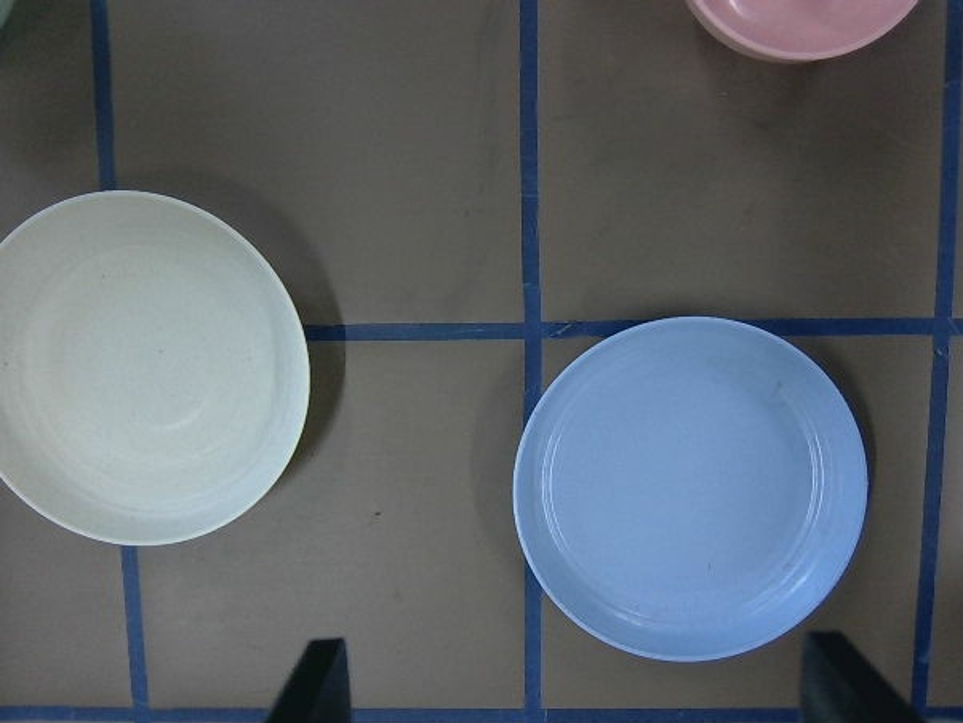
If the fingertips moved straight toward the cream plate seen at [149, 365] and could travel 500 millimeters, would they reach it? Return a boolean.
True
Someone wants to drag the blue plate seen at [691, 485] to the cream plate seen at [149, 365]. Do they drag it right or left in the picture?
Left
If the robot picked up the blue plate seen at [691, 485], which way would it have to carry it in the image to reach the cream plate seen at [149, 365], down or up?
Up
